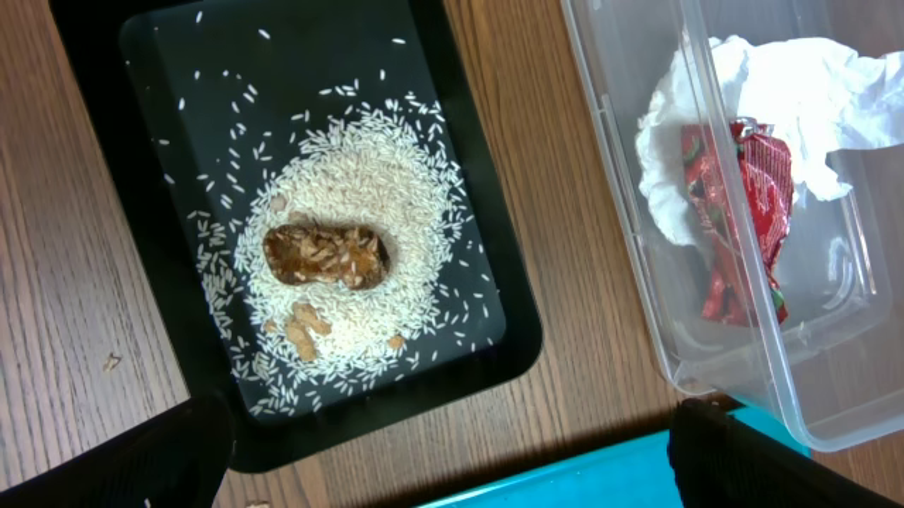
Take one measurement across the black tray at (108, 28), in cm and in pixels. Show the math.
Actual size ≈ 19.0 cm
Edge pixels: (137, 243), (477, 121)
Apparent size = √((477 − 137)² + (243 − 121)²) = 361 px
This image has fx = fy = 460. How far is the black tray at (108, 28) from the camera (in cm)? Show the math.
Depth = focal length × actual size ÷ apparent size = 460 × 19.0 ÷ 361 = 24.2 cm
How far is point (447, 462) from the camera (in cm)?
29.3
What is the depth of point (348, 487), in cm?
28.3
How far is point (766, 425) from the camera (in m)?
0.317
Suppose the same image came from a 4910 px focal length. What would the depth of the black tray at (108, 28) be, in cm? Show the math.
Depth = focal length × actual size ÷ apparent size = 4910 × 19.0 ÷ 361 = 258.4 cm
